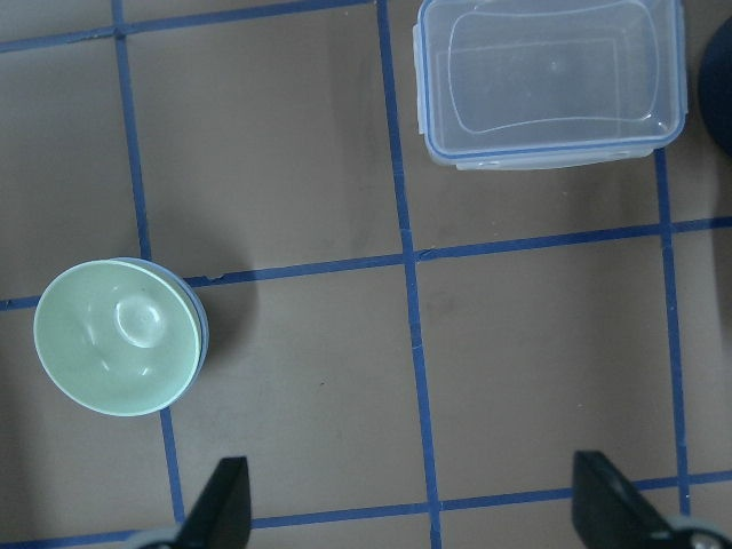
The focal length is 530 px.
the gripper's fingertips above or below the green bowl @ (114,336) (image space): below
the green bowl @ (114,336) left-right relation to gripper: left
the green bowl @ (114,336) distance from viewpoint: 48.9 cm
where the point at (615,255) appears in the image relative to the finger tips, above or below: above
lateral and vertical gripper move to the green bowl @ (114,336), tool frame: 24.8 cm to the left; 3.2 cm down
